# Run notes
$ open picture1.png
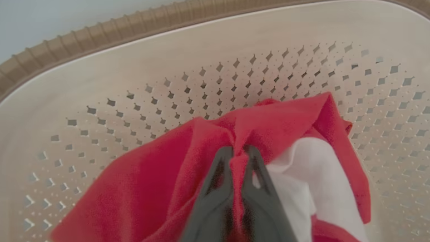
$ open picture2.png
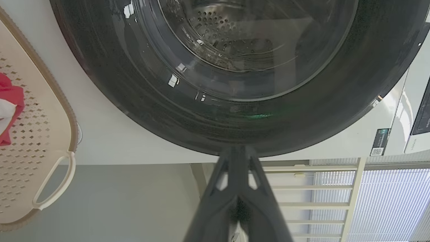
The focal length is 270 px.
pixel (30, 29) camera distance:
47 centimeters
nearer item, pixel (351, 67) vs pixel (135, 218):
pixel (351, 67)
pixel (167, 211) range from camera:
137 centimeters
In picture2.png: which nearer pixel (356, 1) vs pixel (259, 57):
pixel (356, 1)
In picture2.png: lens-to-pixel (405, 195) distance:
174 centimeters
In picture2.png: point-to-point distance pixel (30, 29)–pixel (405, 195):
217 centimeters
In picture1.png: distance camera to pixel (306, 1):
18 centimeters
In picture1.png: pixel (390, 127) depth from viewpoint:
24 centimeters
